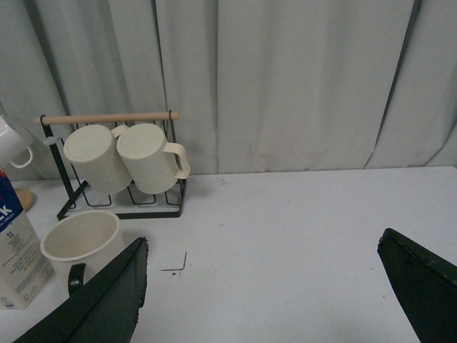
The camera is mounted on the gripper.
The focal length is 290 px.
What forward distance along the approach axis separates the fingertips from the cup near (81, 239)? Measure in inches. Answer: 9.0 in or so.
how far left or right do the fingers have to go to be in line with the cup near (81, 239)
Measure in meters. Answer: Around 0.221 m to the left.
